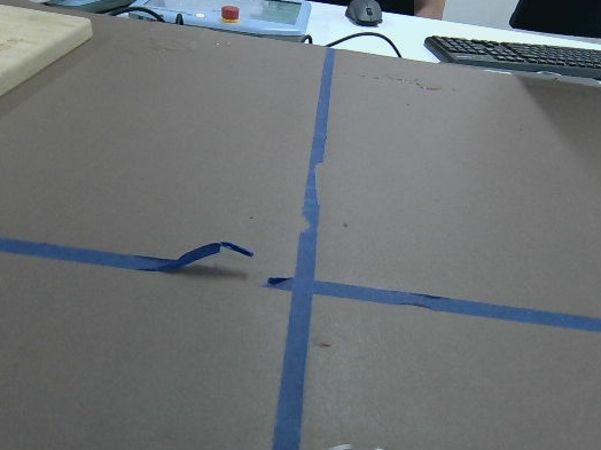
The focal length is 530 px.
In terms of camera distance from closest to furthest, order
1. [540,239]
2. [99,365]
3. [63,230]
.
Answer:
1. [99,365]
2. [63,230]
3. [540,239]

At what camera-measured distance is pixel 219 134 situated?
1.275 feet

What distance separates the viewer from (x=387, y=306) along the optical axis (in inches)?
10.16

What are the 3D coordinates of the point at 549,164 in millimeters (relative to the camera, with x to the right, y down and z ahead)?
(196, -48, 416)

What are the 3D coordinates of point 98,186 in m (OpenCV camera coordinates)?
(-0.119, -0.023, 0.313)

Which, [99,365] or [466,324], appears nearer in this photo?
[99,365]

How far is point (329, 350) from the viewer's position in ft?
0.754

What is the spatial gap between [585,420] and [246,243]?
0.584 ft

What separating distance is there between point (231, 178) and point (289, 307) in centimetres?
12.0

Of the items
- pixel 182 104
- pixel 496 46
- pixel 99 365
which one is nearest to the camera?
pixel 99 365

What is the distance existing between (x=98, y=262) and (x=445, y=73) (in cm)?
44.0

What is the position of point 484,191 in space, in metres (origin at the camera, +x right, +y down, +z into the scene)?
(0.127, -0.023, 0.366)

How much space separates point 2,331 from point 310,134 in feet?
0.841

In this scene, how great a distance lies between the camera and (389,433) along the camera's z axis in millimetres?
199

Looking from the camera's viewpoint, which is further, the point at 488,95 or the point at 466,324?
the point at 488,95

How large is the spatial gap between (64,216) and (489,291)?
0.750 ft

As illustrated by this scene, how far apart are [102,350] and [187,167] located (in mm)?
156

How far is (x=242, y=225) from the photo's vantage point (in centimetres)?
29.9

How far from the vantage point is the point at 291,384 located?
0.213 metres

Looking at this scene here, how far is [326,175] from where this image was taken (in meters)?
0.357

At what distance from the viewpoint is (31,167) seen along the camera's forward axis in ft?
1.050

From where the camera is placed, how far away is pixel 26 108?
0.384 m
